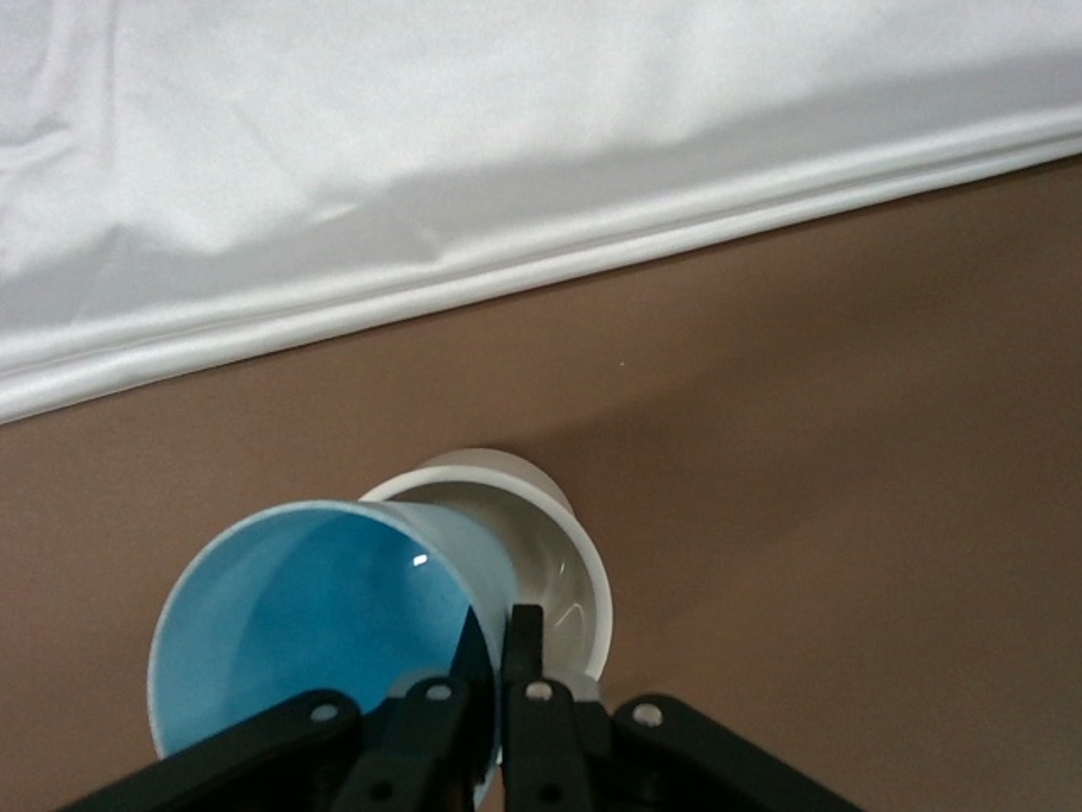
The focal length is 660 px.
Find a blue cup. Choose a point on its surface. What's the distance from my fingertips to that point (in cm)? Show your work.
Where the fingertips would meet: pixel (505, 661), depth ~ 16.4 cm
Blue cup: pixel (344, 596), depth ~ 20.4 cm
Forward = object depth - fingertip depth = 20.4 - 16.4 = 4.0 cm
Right of the fingertips ~ -5.3 cm
Down from the fingertips ~ -0.5 cm
Total distance = sqrt(forward**2 + right**2 + down**2) = sqrt(4.0**2 + (-5.3)**2 + (-0.5)**2) = 6.7 cm
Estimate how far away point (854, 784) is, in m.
0.289
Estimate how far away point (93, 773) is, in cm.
28.2
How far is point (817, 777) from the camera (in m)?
0.289
